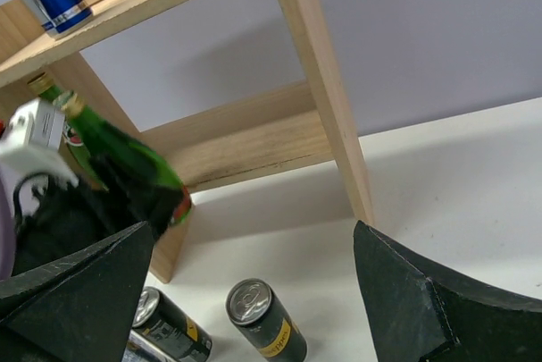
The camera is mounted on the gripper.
In the gripper's forward direction, the gap from the tips to the small Perrier bottle located at (102, 138) measures 168 mm.
Aligning the TCP with the green Perrier bottle located at (43, 85) requires a shift to the left.
Looking down the gripper's axis, the fingertips are behind the green Perrier bottle located at (43, 85) by 281 mm.
The side offset from the fingertips to the small Perrier bottle located at (102, 138) works out to 151 mm left.
